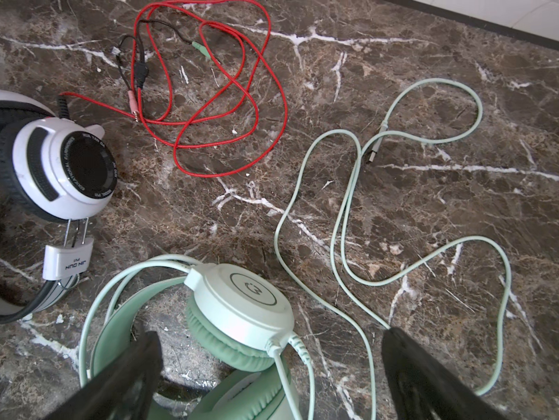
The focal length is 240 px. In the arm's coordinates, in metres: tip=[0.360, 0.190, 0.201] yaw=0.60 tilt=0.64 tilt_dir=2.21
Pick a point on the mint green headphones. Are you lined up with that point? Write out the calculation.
Mint green headphones: at (242, 301)
Where the gripper would land, going straight down: (274, 285)
Error right in the picture ≈ -0.026 m
Error up in the picture ≈ -0.004 m
Picture right, in the arm's axes = (cos(yaw), sin(yaw)) = (cos(0.60), sin(0.60)) = (0.825, 0.565)
Picture up, in the arm's axes = (-sin(yaw), cos(yaw)) = (-0.565, 0.825)
Move = error right · picture right + error up · picture up = -0.026 · (0.825, 0.565) + (-0.004) · (-0.565, 0.825) = (-0.019, -0.018) m
Target = tip + move = (0.360, 0.190) + (-0.019, -0.018) = (0.341, 0.172) m
Distance to move = √((-0.019)² + (-0.018)²) = 0.026 m
Lined up (within 0.02 m)? 0.026 ≥ 0.02, so no
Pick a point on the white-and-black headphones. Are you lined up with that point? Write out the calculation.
White-and-black headphones: at (57, 170)
Where the gripper would land, going straight down: (274, 285)
Error right in the picture ≈ -0.185 m
Error up in the picture ≈ 0.098 m
Picture right, in the arm's axes = (cos(yaw), sin(yaw)) = (cos(0.60), sin(0.60)) = (0.825, 0.565)
Picture up, in the arm's axes = (-sin(yaw), cos(yaw)) = (-0.565, 0.825)
Move = error right · picture right + error up · picture up = -0.185 · (0.825, 0.565) + 0.098 · (-0.565, 0.825) = (-0.208, -0.024) m
Target = tip + move = (0.360, 0.190) + (-0.208, -0.024) = (0.152, 0.166) m
Distance to move = √((-0.208)² + (-0.024)²) = 0.209 m
Lined up (within 0.02 m)? 0.209 ≥ 0.02, so no
